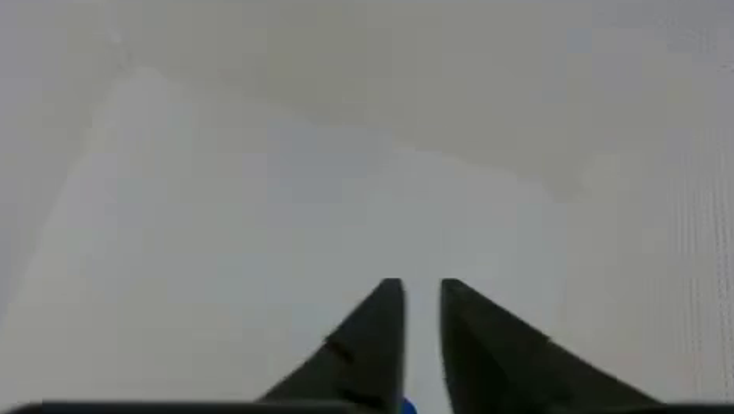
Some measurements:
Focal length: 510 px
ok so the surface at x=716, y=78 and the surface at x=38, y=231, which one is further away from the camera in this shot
surface at x=38, y=231

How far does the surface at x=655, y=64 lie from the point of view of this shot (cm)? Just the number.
25.5

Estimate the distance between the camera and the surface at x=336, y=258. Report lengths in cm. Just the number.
33.0

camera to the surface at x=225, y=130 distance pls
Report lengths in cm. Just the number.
34.0

